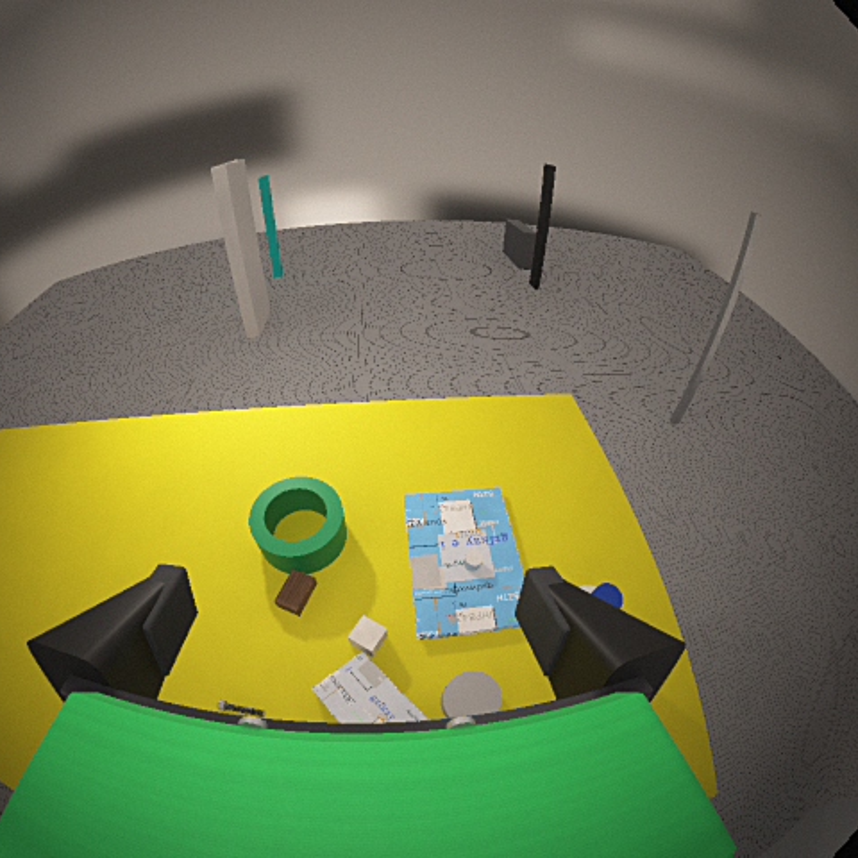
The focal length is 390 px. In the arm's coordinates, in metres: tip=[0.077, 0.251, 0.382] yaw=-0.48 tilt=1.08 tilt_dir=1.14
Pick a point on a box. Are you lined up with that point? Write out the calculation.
Box: pixel (365, 696)
Where the gripper would land if lowered vertically: (381, 704)
Error right in the image ≈ -0.016 m
Error up in the image ≈ 0.010 m
Image right, in the arm's axes = (cos(yaw), sin(yaw)) = (cos(-0.48), sin(-0.48)) = (0.887, -0.462)
Image up, in the arm's axes = (-sin(yaw), cos(yaw)) = (0.462, 0.887)
Move = error right × image right + error up × image up = -0.016 × (0.887, -0.462) + 0.010 × (0.462, 0.887) = (-0.010, 0.016) m
New position = tip + move = (0.077, 0.251) + (-0.010, 0.016) = (0.067, 0.267) m
Distance to move = √((-0.010)² + 0.016²) = 0.019 m
Lined up (within 0.02 m)? 0.019 < 0.02, so yes
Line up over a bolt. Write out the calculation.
Bolt: pixel (240, 708)
Where the gripper would land if lowered vertically: (381, 704)
Error right in the image ≈ -0.144 m
Error up in the image ≈ -0.011 m
Image right, in the arm's axes = (cos(yaw), sin(yaw)) = (cos(-0.48), sin(-0.48)) = (0.887, -0.462)
Image up, in the arm's axes = (-sin(yaw), cos(yaw)) = (0.462, 0.887)
Move = error right × image right + error up × image up = -0.144 × (0.887, -0.462) + (-0.011) × (0.462, 0.887) = (-0.133, 0.057) m
New position = tip + move = (0.077, 0.251) + (-0.133, 0.057) = (-0.056, 0.308) m
Distance to move = √((-0.133)² + 0.057²) = 0.145 m
Lined up before moving (within 0.02 m)? 0.145 ≥ 0.02, so no
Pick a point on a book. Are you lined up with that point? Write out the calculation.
Book: pixel (444, 571)
Where the gripper would land if lowered vertically: (381, 704)
Error right in the image ≈ 0.075 m
Error up in the image ≈ 0.151 m
Image right, in the arm's axes = (cos(yaw), sin(yaw)) = (cos(-0.48), sin(-0.48)) = (0.887, -0.462)
Image up, in the arm's axes = (-sin(yaw), cos(yaw)) = (0.462, 0.887)
Move = error right × image right + error up × image up = 0.075 × (0.887, -0.462) + 0.151 × (0.462, 0.887) = (0.136, 0.099) m
New position = tip + move = (0.077, 0.251) + (0.136, 0.099) = (0.213, 0.350) m
Distance to move = √(0.136² + 0.099²) = 0.168 m
Lined up (within 0.02 m)? 0.168 ≥ 0.02, so no
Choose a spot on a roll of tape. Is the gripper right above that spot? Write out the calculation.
Roll of tape: pixel (290, 503)
Where the gripper would land if lowered vertically: (381, 704)
Error right in the image ≈ -0.110 m
Error up in the image ≈ 0.248 m
Image right, in the arm's axes = (cos(yaw), sin(yaw)) = (cos(-0.48), sin(-0.48)) = (0.887, -0.462)
Image up, in the arm's axes = (-sin(yaw), cos(yaw)) = (0.462, 0.887)
Move = error right × image right + error up × image up = -0.110 × (0.887, -0.462) + 0.248 × (0.462, 0.887) = (0.017, 0.271) m
New position = tip + move = (0.077, 0.251) + (0.017, 0.271) = (0.094, 0.522) m
Distance to move = √(0.017² + 0.271²) = 0.272 m
Lined up (within 0.02 m)? 0.272 ≥ 0.02, so no
